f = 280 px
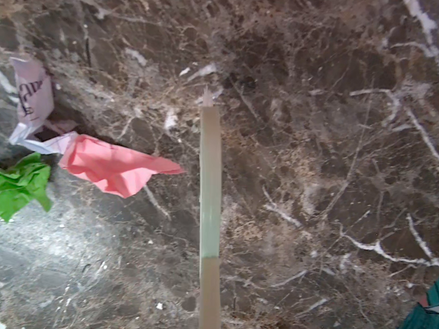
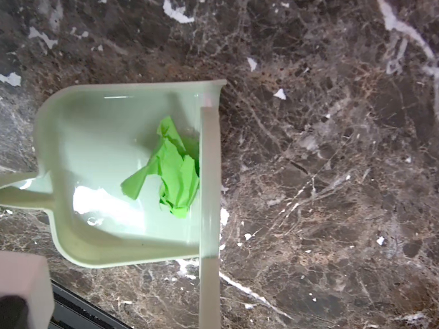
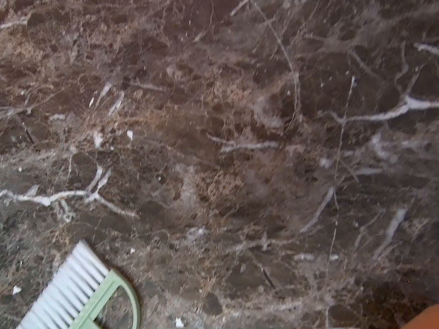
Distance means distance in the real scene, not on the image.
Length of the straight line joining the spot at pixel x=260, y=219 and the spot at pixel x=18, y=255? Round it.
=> around 22 cm
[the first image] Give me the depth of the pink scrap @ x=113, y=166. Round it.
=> around 21 cm
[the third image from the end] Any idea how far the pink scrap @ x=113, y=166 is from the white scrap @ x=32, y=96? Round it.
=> around 7 cm
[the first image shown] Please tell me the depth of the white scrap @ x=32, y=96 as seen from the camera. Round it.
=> around 18 cm
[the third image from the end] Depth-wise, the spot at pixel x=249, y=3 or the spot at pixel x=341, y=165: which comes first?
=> the spot at pixel x=249, y=3
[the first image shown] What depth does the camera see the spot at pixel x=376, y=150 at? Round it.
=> around 29 cm
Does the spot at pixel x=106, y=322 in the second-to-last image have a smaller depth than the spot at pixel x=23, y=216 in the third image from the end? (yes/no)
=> no
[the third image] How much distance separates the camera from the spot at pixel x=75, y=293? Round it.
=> around 22 cm
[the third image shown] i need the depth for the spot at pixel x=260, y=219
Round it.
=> around 23 cm
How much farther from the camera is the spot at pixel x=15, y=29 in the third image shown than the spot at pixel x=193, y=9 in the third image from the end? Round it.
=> 8 cm
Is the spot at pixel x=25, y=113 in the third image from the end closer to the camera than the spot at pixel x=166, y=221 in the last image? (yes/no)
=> yes
